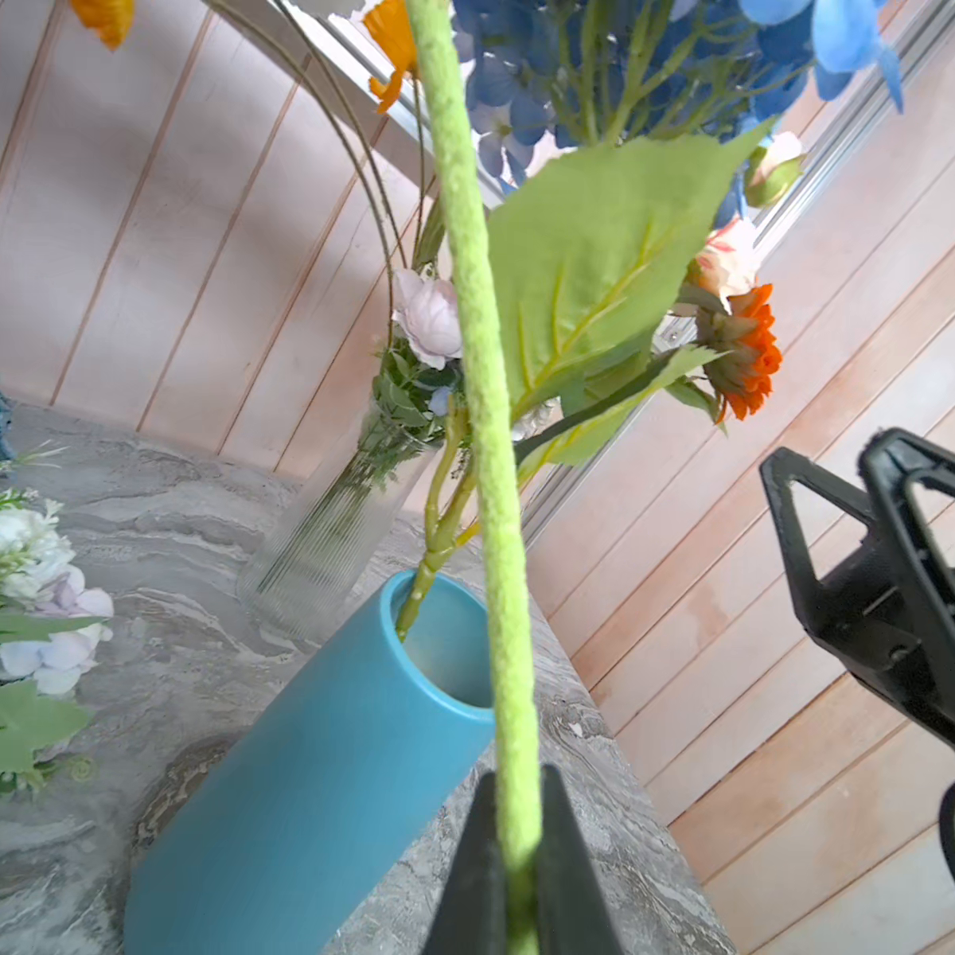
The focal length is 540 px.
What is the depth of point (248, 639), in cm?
42.3
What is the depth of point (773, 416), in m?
0.71
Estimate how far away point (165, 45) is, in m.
0.40
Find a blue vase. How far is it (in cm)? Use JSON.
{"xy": [334, 784], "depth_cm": 20.0}
